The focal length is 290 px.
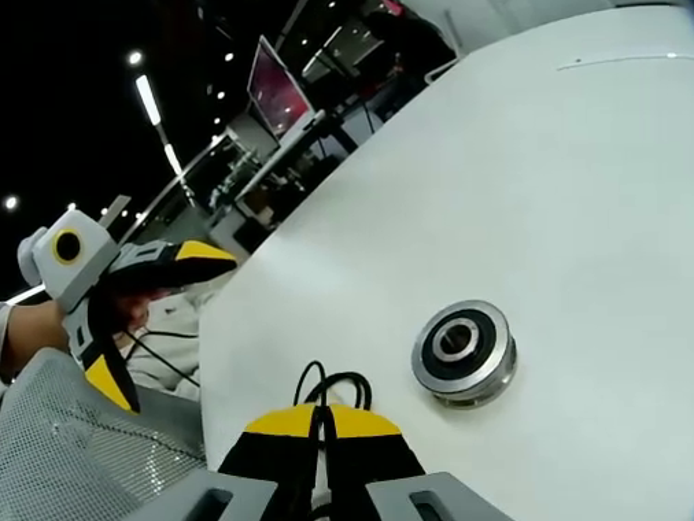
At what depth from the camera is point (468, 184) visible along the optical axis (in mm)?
215

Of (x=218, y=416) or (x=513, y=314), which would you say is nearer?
(x=513, y=314)

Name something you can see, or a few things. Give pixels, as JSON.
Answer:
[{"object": "black rubber ring", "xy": [331, 380]}]

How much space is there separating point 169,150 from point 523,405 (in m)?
4.629

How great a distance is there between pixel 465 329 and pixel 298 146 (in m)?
0.593

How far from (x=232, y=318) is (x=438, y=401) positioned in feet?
1.005

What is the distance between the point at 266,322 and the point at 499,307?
0.717ft

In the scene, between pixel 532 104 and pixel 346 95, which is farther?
pixel 346 95

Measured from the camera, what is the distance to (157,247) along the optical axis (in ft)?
0.655

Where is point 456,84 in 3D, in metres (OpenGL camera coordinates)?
(0.248, 0.383, -0.519)

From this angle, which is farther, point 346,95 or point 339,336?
point 346,95

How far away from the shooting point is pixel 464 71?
0.572 meters

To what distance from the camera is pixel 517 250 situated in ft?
0.448

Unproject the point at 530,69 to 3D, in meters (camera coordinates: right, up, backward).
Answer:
(0.296, 0.296, -0.311)

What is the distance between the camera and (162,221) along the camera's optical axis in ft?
13.235

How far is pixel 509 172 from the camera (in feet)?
0.614

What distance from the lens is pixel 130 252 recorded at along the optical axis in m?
0.199

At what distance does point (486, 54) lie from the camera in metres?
0.600
